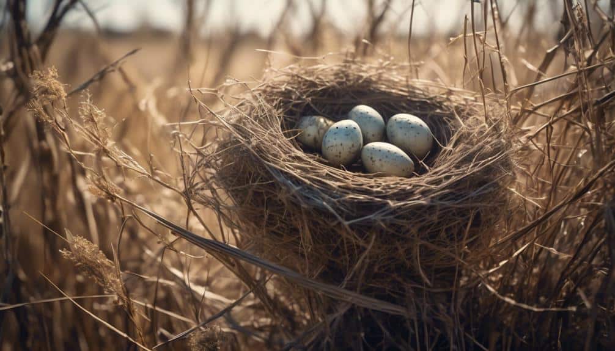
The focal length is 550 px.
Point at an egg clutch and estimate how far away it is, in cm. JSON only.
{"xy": [369, 140], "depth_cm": 27.0}
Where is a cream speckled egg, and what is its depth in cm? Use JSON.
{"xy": [386, 159], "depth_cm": 24.5}
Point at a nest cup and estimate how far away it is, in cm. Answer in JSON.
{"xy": [356, 199], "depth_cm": 20.3}
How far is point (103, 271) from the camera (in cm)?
19.4
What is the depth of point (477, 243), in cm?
21.1
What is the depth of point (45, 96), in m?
0.197
